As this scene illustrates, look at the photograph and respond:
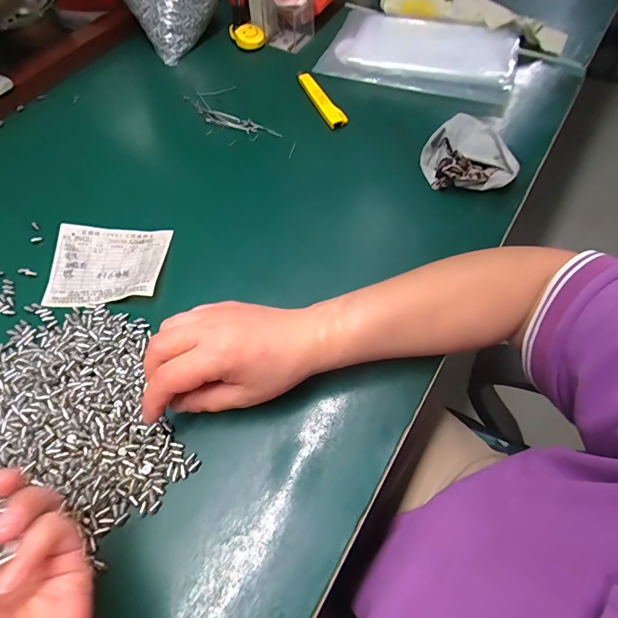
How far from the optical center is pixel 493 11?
58.5 cm

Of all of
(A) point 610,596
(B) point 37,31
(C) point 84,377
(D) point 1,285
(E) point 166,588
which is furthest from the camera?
(B) point 37,31

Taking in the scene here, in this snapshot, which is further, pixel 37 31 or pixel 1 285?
pixel 37 31

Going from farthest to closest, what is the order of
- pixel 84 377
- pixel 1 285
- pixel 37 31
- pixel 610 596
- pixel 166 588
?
1. pixel 37 31
2. pixel 1 285
3. pixel 84 377
4. pixel 166 588
5. pixel 610 596

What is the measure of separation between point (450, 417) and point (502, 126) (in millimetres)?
377

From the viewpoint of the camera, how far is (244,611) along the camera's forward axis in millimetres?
251

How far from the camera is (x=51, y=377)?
32.0 centimetres

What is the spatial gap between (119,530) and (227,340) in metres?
0.155

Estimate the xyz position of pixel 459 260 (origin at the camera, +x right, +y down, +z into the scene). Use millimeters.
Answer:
(126, -41, 332)

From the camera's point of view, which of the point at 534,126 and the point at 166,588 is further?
the point at 534,126

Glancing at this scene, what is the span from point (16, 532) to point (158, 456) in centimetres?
10.3

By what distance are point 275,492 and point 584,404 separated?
0.213m

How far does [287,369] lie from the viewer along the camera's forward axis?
0.276 meters

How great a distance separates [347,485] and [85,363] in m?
0.232

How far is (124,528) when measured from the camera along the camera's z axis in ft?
0.904

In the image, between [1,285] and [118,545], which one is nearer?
[118,545]

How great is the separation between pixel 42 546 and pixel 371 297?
0.804ft

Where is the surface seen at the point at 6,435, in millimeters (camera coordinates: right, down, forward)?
(-226, 94, 296)

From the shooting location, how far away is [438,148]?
456mm

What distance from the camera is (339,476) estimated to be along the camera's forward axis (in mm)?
289

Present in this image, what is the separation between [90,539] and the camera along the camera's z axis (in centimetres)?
27.1

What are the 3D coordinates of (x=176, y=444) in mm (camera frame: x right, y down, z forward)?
(-101, 103, 303)

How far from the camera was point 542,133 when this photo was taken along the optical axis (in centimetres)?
47.5
